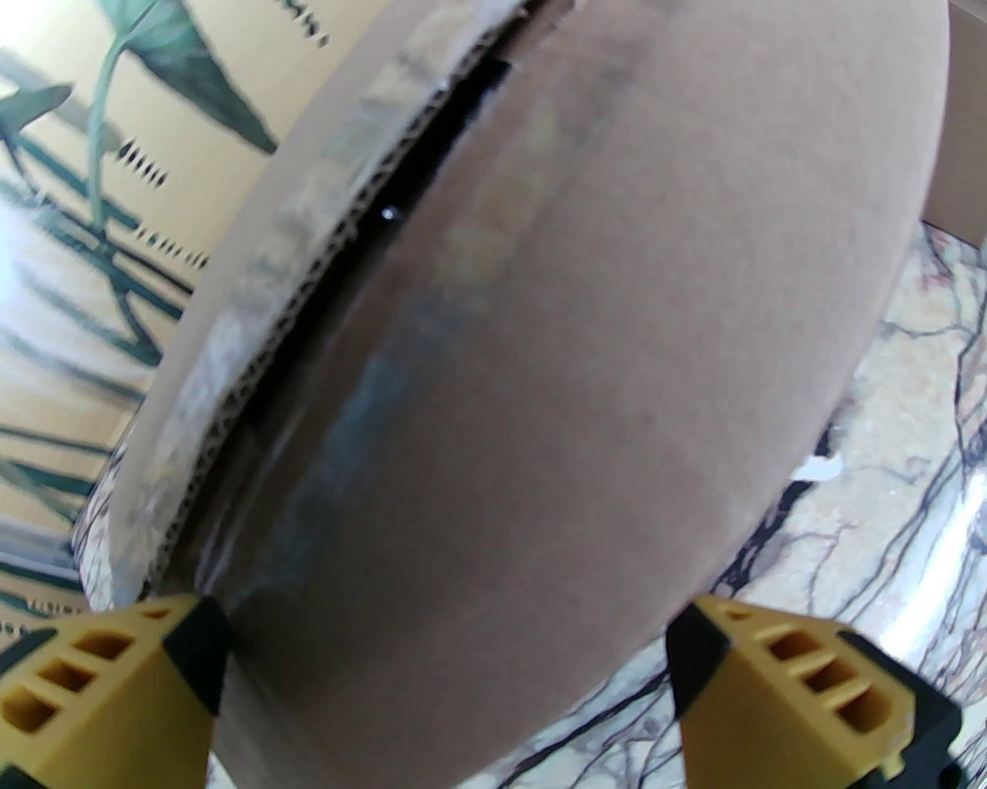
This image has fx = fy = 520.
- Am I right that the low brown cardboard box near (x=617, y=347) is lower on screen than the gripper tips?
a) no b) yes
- a
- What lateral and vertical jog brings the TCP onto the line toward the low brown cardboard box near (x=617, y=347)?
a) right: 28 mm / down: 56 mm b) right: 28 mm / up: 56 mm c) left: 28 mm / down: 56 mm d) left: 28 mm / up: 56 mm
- b
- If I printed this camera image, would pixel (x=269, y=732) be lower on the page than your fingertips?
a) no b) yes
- b
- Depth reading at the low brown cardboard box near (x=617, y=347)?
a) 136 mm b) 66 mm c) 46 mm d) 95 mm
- b
